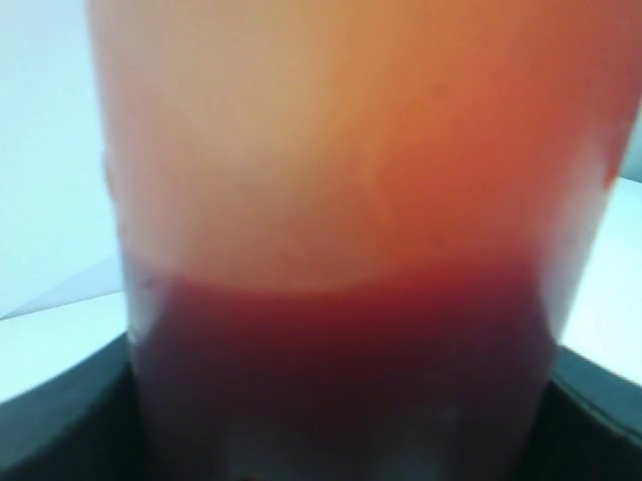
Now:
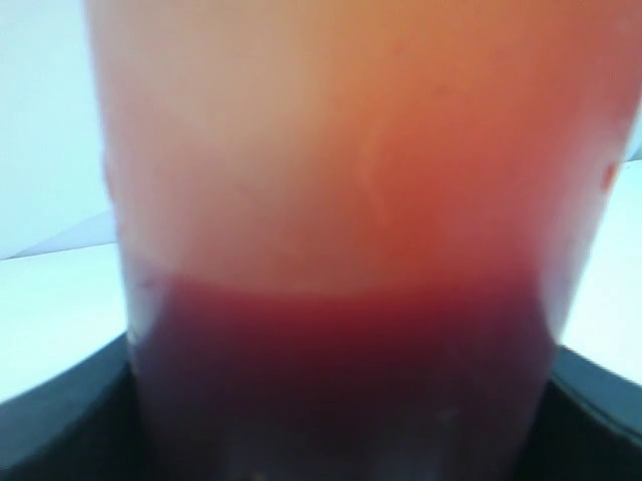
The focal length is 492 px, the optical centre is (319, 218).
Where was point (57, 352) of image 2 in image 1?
hidden
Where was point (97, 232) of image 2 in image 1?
[74, 291]
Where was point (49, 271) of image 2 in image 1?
[32, 330]
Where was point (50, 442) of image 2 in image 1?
on the gripper
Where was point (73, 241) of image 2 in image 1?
[52, 300]
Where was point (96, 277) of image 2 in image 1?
[75, 333]
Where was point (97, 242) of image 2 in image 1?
[74, 299]
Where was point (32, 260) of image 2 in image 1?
[15, 321]
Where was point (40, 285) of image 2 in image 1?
[25, 344]
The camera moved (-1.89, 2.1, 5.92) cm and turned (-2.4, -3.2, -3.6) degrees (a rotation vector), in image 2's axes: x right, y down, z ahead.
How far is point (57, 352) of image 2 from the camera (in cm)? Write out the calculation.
In image 1: hidden, so can't triangulate
Estimated depth ≈ 28.2 cm
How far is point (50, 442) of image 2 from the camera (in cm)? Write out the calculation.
In image 1: it moves with the camera, so can't triangulate
Estimated depth ≈ 6.0 cm
